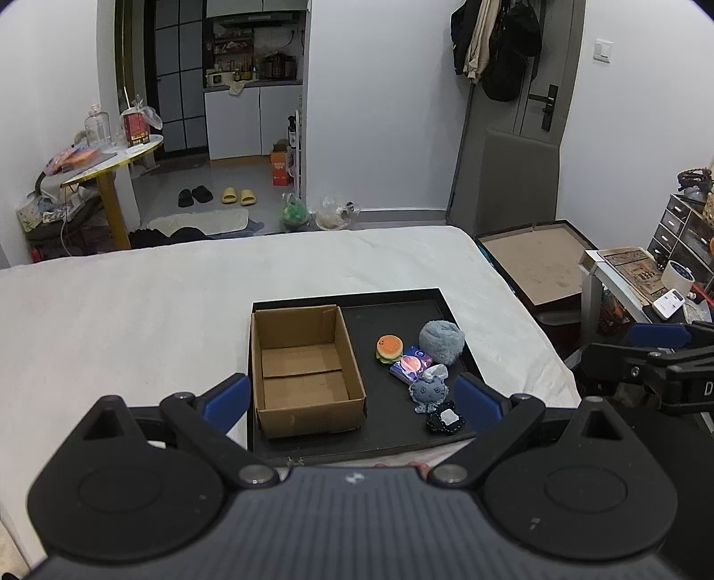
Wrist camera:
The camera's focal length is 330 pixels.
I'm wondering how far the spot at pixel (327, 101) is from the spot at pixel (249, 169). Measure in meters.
As the crow flies, the spot at pixel (249, 169) to the spot at pixel (327, 101) is 1.321 m.
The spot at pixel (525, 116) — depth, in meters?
The spot at pixel (525, 116) lies at roughly 1.159 m from the camera.
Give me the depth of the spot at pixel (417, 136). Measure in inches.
The spot at pixel (417, 136) has a depth from the camera of 66.8 in.
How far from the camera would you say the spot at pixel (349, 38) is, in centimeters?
The range from the camera to the spot at pixel (349, 38) is 126.4 cm.
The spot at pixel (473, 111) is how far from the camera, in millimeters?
The depth of the spot at pixel (473, 111) is 1550 mm.
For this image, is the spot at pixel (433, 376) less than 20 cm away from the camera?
no
